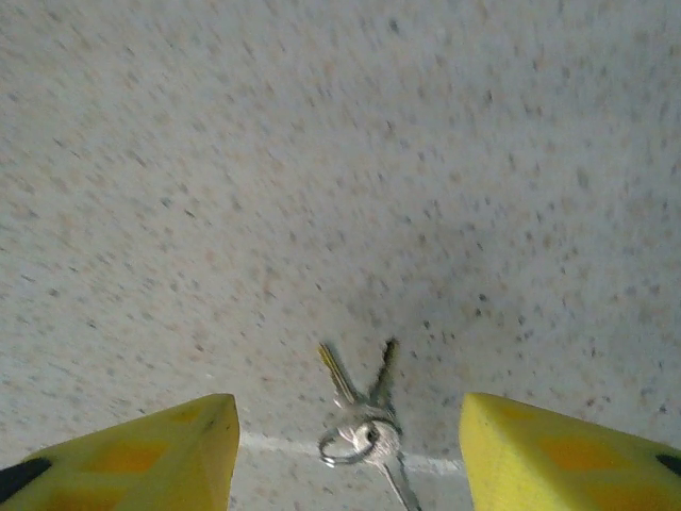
**Distance of the key @ (361, 421) relative to the point at (27, 200)?
A. 17.7 cm
B. 8.6 cm
C. 4.2 cm
D. 2.0 cm**
A. 17.7 cm

**Please determine how far apart the point at (239, 373) and the point at (127, 476) are.
A. 20.9 cm
B. 10.4 cm**
B. 10.4 cm

**Distance of the point at (43, 232) from the lens?
A. 11.5 cm
B. 18.6 cm**
B. 18.6 cm

**From the camera's point of view, is the point at (213, 92) or the point at (127, 476) farther away?
A. the point at (127, 476)
B. the point at (213, 92)**
B. the point at (213, 92)

**If I'm looking through this camera, how far away is the key @ (361, 421)?
A. 8.0 cm
B. 15.3 cm
C. 4.1 cm
D. 2.1 cm**
B. 15.3 cm

**Between the point at (215, 226) and the point at (213, 92), how far is it?
A. 5.3 cm
B. 2.9 cm
C. 1.6 cm
D. 9.6 cm**
A. 5.3 cm

**Estimate the camera's range to the point at (27, 200).
A. 13.1 cm
B. 9.2 cm
C. 18.7 cm**
C. 18.7 cm

